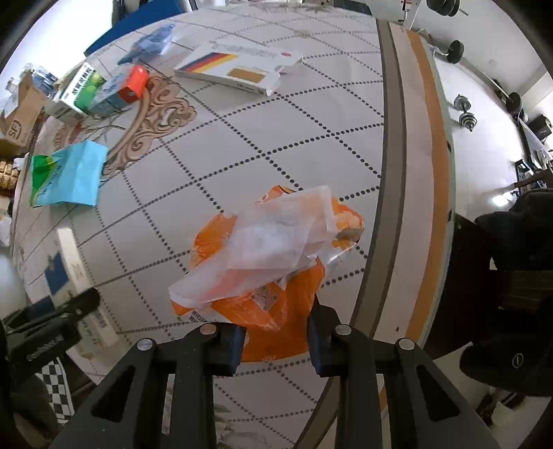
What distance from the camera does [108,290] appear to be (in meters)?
0.24

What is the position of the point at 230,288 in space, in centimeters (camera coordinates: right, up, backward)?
(-1.8, -2.2, -8.6)

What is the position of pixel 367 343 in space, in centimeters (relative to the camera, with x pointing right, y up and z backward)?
(3.3, -3.8, -6.3)

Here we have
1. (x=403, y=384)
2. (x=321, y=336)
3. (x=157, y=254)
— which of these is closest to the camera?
(x=403, y=384)

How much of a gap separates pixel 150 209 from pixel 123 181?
0.09 meters

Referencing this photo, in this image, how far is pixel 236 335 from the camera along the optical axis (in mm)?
79

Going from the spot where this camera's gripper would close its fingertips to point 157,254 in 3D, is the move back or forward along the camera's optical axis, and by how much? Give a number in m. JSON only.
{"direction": "forward", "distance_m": 0.105}

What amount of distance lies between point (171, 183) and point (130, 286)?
0.15 metres

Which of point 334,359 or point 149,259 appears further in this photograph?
point 149,259

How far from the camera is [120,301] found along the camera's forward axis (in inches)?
9.10

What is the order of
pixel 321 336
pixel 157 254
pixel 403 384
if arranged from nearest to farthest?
1. pixel 403 384
2. pixel 321 336
3. pixel 157 254

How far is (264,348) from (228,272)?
0.141ft

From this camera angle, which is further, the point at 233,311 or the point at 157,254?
the point at 157,254

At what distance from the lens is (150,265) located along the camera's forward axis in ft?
0.77

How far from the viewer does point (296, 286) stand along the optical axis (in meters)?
0.09

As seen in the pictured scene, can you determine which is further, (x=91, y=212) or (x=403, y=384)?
(x=91, y=212)

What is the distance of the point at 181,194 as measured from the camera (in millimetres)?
245

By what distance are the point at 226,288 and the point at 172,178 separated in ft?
0.73

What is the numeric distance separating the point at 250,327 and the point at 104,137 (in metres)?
0.46

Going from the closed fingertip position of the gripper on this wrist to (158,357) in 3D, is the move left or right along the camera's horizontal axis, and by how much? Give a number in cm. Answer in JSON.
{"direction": "left", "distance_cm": 4.3}

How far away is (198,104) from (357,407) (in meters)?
0.37

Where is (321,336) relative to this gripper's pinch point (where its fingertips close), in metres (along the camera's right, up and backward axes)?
(0.017, -0.003, 0.054)

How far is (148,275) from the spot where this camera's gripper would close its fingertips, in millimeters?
188

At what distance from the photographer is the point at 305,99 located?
0.25m

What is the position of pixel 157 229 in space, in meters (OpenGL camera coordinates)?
(-0.147, 0.007, -0.241)

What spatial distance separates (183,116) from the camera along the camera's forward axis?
0.910 ft

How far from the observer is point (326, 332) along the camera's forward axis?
0.08 metres
